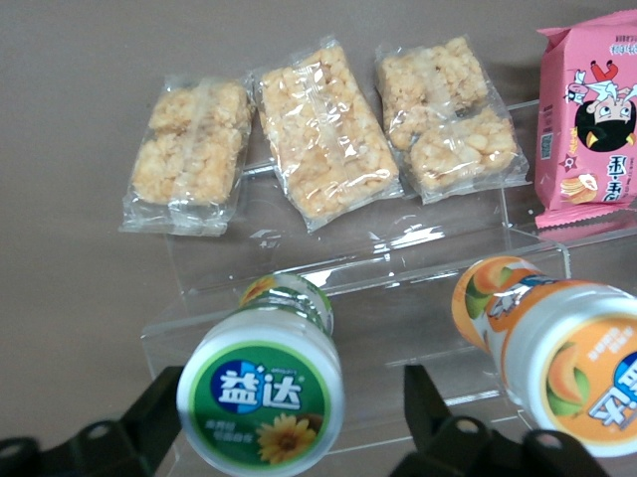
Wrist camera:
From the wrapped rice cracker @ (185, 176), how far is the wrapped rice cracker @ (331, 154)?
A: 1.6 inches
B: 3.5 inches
B

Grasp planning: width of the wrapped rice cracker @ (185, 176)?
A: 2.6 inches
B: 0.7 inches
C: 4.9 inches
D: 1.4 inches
A

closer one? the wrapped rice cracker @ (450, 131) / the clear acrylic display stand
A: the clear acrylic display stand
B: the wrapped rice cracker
B

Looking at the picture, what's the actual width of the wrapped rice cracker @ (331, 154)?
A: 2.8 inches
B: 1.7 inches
A

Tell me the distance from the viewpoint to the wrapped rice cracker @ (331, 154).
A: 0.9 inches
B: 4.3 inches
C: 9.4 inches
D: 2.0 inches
C

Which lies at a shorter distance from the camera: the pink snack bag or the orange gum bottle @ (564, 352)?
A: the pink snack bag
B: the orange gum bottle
B

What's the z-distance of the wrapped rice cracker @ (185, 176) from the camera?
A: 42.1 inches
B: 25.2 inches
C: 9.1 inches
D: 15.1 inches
C

